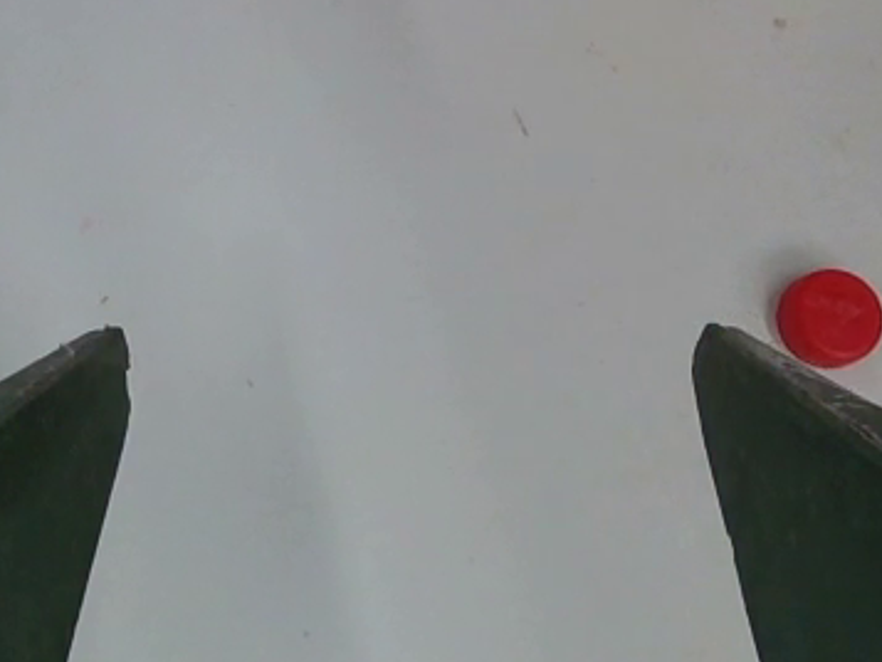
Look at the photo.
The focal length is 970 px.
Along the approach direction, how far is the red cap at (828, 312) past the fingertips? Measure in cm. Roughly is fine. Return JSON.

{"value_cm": 10}

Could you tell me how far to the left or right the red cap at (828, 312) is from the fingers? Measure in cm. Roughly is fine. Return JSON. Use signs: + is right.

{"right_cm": 13}

